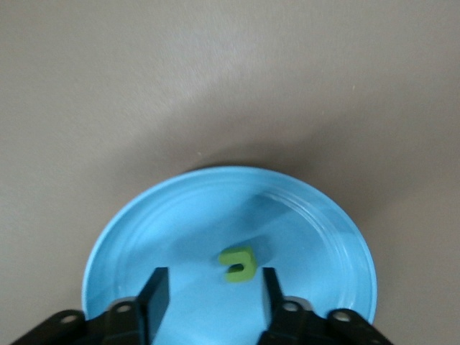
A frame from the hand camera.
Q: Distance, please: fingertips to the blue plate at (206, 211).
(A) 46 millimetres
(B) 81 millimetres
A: A
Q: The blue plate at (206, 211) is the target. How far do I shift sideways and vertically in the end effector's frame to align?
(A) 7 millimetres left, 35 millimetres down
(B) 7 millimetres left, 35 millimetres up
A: B
